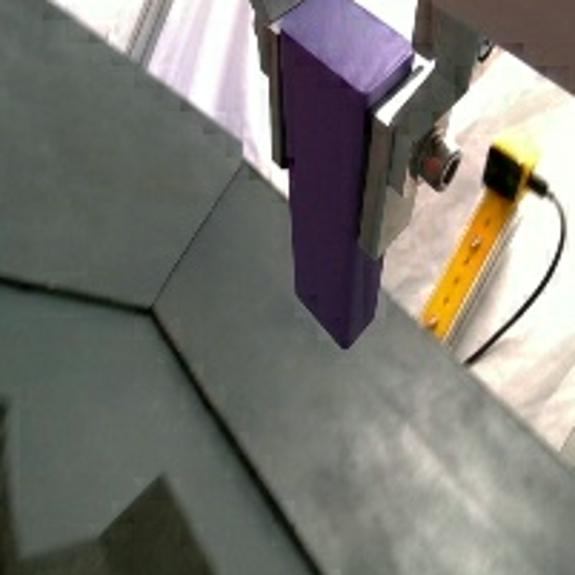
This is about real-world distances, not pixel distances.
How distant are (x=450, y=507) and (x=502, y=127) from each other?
0.351m

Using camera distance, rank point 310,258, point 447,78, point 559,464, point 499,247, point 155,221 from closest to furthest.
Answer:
point 447,78 < point 310,258 < point 559,464 < point 155,221 < point 499,247

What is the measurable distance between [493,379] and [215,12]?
69.2 cm

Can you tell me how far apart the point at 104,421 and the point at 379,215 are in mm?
272

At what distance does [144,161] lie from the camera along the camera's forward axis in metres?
0.488

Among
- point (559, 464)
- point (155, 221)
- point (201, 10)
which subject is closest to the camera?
point (559, 464)

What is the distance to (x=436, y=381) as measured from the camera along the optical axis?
41.3cm

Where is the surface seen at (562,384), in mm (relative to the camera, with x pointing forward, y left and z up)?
(458, -290, -77)

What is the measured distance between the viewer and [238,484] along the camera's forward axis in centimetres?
36.5

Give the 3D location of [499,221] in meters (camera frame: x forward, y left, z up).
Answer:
(0.477, -0.232, 0.054)

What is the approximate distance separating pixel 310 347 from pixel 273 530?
5.39 inches

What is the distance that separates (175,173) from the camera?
0.523 m

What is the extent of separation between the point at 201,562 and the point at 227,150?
1.451 ft

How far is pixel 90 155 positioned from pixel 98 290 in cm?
9.8

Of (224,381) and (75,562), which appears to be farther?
(224,381)

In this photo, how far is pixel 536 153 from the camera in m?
0.441

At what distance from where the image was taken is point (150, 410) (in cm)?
36.8

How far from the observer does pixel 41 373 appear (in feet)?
1.062

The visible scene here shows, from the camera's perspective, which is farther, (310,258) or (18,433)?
(18,433)

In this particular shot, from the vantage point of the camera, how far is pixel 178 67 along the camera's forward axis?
87.7cm

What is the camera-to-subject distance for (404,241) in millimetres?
571

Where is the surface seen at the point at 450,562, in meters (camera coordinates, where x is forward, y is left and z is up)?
(0.327, -0.121, -0.152)

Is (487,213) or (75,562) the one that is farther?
(487,213)
